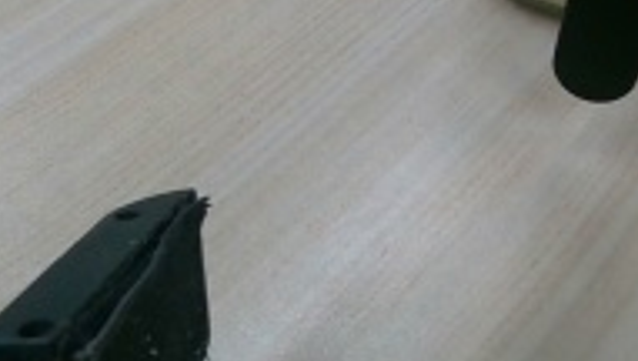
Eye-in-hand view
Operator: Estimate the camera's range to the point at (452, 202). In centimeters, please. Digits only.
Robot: 14.0
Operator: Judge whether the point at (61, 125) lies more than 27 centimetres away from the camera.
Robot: No
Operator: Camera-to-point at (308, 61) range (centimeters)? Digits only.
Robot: 16.2
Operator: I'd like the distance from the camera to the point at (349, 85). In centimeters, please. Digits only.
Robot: 15.8
